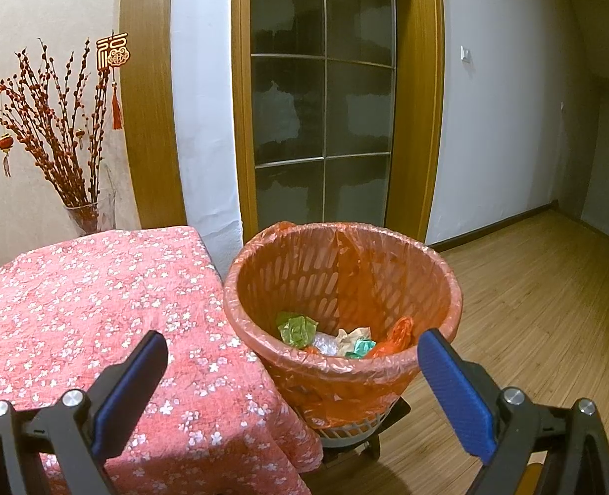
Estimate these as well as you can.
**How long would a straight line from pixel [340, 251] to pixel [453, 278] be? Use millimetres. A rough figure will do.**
187 mm

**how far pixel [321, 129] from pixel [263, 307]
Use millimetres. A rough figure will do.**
1209 mm

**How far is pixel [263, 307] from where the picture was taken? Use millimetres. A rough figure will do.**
426 mm

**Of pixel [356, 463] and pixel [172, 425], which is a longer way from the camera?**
pixel [356, 463]

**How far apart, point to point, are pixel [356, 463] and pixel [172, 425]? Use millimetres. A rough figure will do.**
808 mm

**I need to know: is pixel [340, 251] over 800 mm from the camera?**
nope

